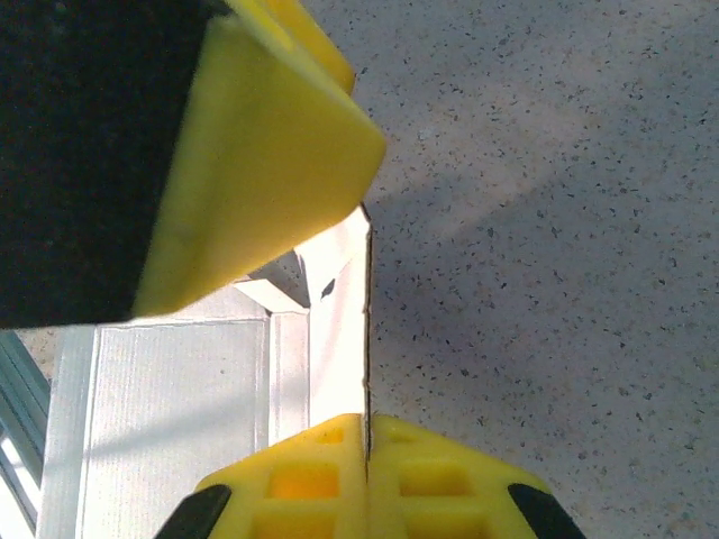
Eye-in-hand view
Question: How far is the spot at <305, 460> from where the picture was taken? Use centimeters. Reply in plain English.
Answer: The camera sees the spot at <305, 460> at a depth of 7.1 centimeters.

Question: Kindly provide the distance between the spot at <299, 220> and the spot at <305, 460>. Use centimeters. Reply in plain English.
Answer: The straight-line distance between the spot at <299, 220> and the spot at <305, 460> is 3.9 centimeters.

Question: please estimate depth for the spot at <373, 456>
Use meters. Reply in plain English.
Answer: From the viewpoint of this photo, the spot at <373, 456> is 0.071 meters away.

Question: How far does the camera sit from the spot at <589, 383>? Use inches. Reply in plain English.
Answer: The estimated depth of the spot at <589, 383> from the camera is 8.0 inches.

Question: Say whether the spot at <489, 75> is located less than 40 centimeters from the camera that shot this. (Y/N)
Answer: Y.

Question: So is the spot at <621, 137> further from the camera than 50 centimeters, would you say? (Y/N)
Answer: N.

